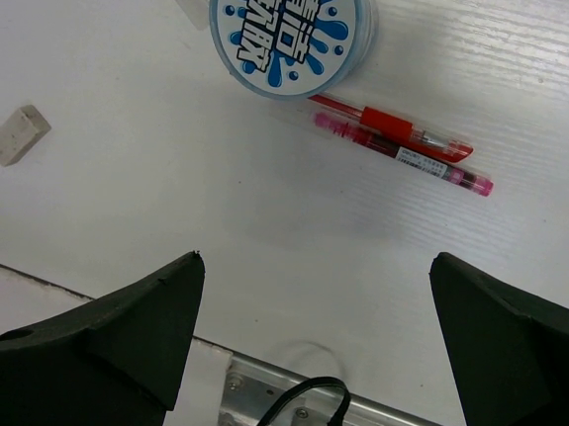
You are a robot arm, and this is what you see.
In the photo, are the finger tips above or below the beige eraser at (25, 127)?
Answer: The finger tips appear below the beige eraser at (25, 127) in the photo.
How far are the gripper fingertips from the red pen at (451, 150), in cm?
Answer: Around 11.5 centimeters to the red pen at (451, 150).
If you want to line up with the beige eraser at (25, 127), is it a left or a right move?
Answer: I'm going with left.
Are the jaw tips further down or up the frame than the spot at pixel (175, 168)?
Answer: In the frame, the jaw tips appear further down.
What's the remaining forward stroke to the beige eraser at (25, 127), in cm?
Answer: 14.1 centimeters.
